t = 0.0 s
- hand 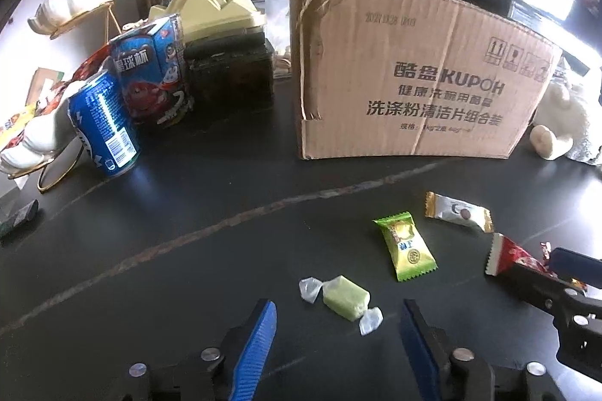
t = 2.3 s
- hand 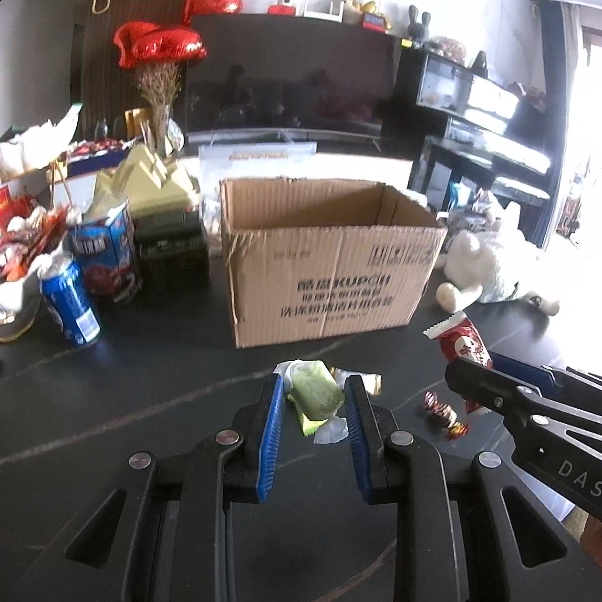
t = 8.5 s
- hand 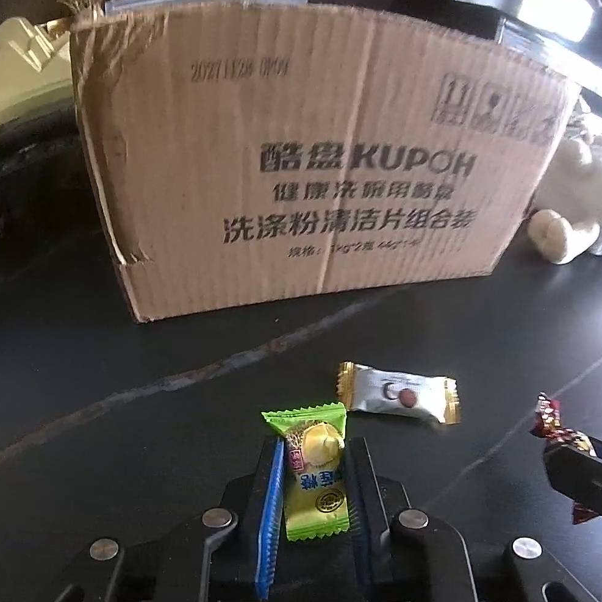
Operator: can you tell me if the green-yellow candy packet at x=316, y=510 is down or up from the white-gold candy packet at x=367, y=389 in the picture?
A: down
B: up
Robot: A
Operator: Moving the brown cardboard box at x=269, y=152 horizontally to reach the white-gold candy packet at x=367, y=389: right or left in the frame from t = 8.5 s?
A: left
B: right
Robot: B
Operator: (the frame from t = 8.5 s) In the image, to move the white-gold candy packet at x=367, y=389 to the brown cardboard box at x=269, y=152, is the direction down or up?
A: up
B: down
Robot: A
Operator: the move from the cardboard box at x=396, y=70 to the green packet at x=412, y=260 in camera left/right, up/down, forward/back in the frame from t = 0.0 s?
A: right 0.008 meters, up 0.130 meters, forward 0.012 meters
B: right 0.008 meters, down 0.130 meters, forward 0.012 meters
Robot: B
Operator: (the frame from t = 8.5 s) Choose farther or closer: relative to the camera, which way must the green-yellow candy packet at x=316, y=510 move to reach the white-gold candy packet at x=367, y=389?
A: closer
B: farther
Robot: B
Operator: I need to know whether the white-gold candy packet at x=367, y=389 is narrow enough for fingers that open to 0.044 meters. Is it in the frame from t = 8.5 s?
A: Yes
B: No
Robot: A
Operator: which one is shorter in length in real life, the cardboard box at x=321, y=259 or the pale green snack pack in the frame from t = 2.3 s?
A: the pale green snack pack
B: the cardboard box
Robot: A
